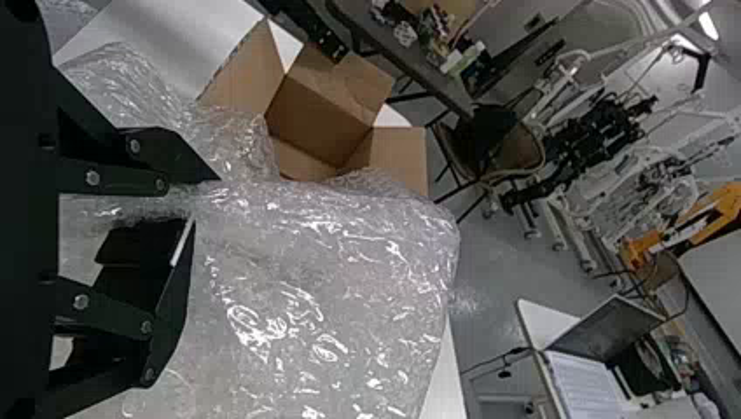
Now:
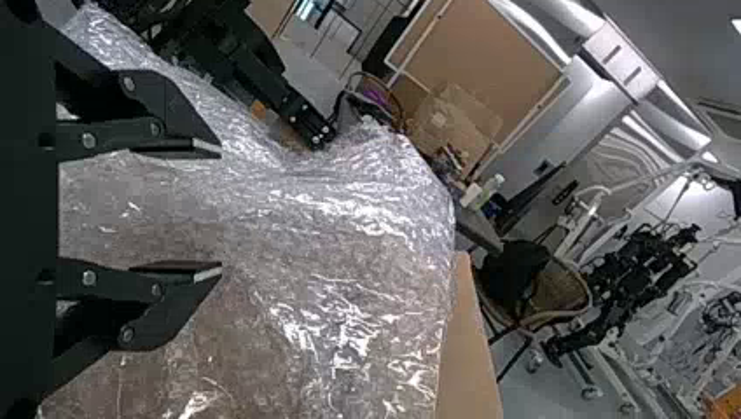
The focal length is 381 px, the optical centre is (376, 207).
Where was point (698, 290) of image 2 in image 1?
[644, 154]
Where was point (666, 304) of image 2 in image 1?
[614, 166]
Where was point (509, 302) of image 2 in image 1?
[474, 160]
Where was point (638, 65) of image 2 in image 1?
out of view
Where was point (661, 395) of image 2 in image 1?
[589, 237]
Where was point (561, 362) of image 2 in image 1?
[513, 210]
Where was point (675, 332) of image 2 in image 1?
[615, 189]
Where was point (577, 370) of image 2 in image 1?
[525, 217]
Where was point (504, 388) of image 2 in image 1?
[461, 229]
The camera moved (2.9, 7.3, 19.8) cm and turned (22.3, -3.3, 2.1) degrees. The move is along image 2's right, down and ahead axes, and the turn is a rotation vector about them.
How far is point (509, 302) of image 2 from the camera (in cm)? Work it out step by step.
Same point in image 1: (474, 160)
Lens distortion: small
Without the rotation = (474, 160) rotated by (-22.3, 3.3, -2.1) degrees = (502, 307)
Disparity in x = 502 - 509 = -7 px, too small to triangulate
Estimated depth ≈ 194.1 cm
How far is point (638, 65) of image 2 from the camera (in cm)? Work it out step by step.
Same point in image 1: out of view, so can't triangulate
Estimated depth ≈ 383.2 cm
